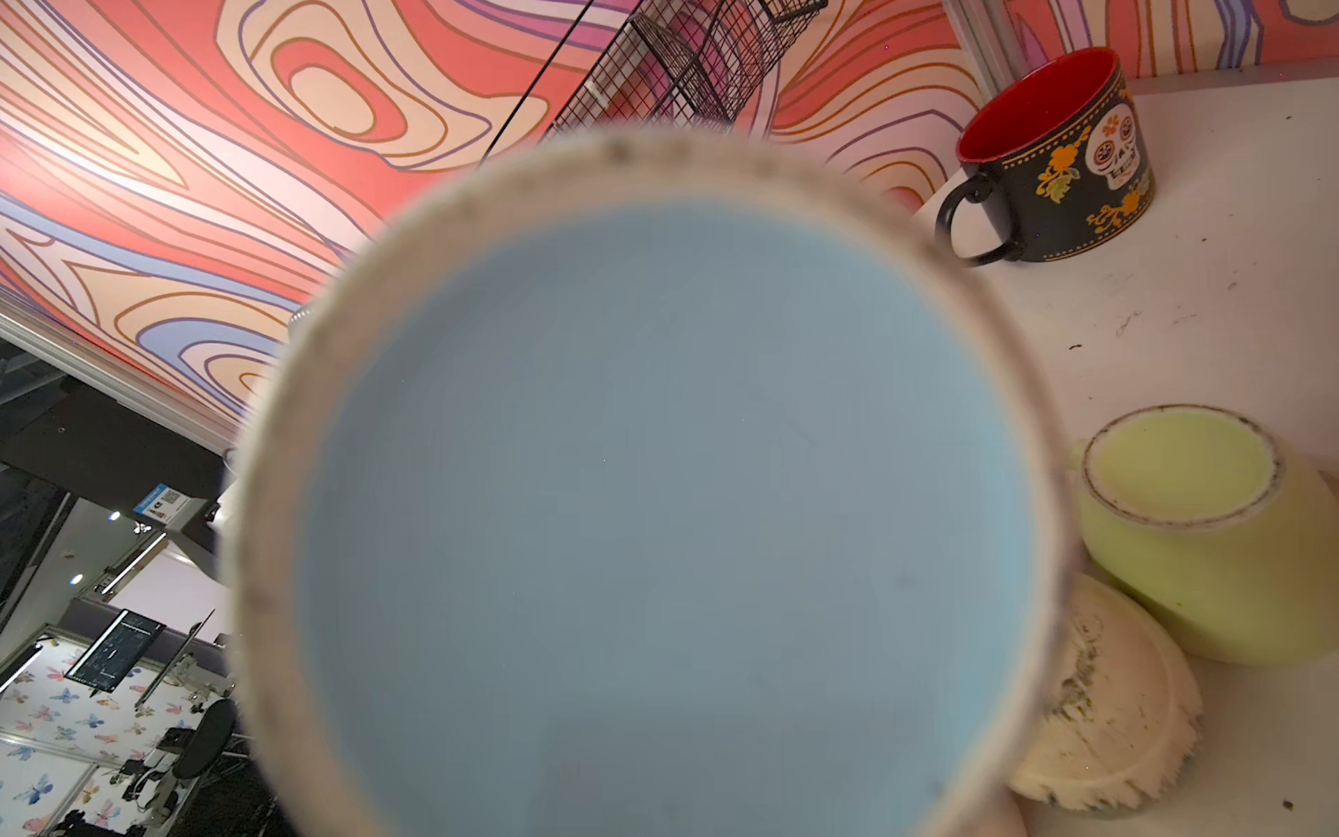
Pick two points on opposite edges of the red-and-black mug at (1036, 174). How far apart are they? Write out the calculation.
Real span: about 14.9 cm
Edges: (1011, 85), (1060, 257)
Span in pixels = sqrt((1060 - 1011)^2 + (257 - 85)^2) = 179 px
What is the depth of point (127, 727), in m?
2.332
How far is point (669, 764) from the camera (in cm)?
6.6
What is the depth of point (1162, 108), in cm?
42.2
